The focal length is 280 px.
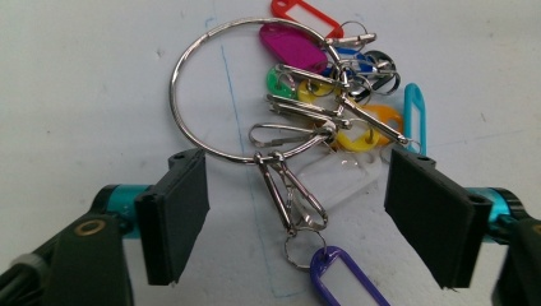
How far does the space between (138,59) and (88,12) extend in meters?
0.040

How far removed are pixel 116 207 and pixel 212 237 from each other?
2.07 inches

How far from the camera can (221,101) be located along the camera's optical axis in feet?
0.461

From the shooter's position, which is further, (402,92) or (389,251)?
(402,92)

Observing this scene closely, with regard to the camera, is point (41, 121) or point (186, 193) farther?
point (41, 121)

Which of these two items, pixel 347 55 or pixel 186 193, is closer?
pixel 186 193

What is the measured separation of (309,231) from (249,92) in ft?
0.248

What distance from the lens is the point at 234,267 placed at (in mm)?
115

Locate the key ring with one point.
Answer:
(249, 96)

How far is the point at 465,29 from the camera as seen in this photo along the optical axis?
7.50 inches

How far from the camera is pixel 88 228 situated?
6.1cm

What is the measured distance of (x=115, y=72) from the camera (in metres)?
0.137

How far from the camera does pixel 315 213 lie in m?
0.126

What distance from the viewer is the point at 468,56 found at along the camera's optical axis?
18.2cm

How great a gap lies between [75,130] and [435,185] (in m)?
0.142

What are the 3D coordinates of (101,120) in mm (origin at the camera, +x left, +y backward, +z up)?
(78, -127, 15)

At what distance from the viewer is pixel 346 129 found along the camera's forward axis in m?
0.132

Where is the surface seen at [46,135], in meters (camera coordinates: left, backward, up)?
(0.099, -0.121, 0.008)
